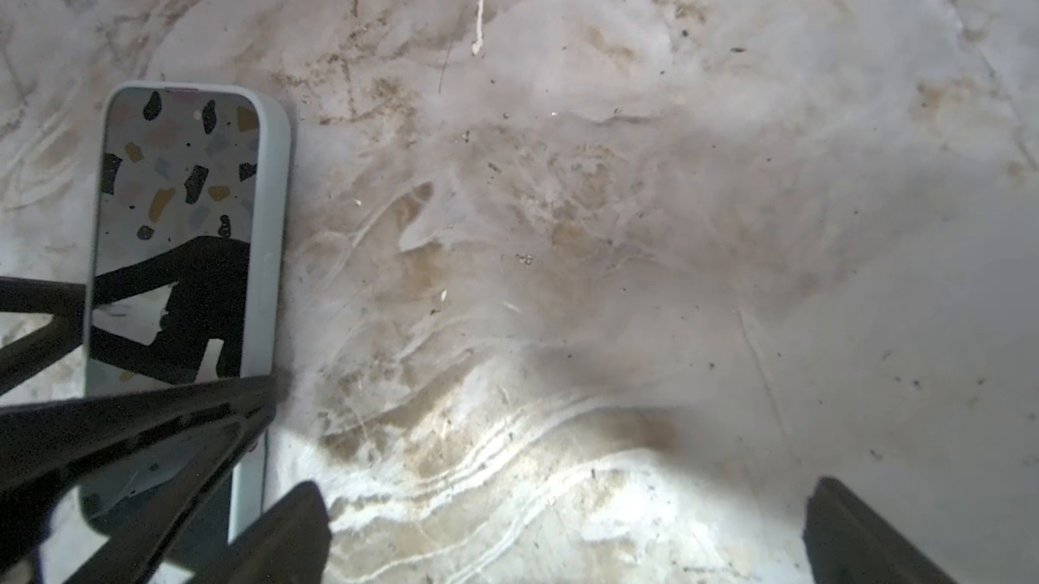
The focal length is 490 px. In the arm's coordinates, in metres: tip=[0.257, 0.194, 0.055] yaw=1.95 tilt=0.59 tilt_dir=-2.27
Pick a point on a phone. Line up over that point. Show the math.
Phone: pixel (182, 216)
Where the gripper would land: (611, 432)
Gap right in the picture ≈ -0.140 m
Gap up in the picture ≈ 0.057 m
Picture right, in the arm's axes = (cos(yaw), sin(yaw)) = (cos(1.95), sin(1.95)) = (-0.370, 0.929)
Picture up, in the arm's axes = (-sin(yaw), cos(yaw)) = (-0.929, -0.370)
Move = gap right × picture right + gap up × picture up = -0.140 × (-0.370, 0.929) + 0.057 × (-0.929, -0.370) = (-0.001, -0.151) m
Target = tip + move = (0.257, 0.194) + (-0.001, -0.151) = (0.256, 0.043) m
Length of the move = √((-0.001)² + (-0.151)²) = 0.151 m
Lined up already (within 0.02 m)? 0.151 ≥ 0.02, so no
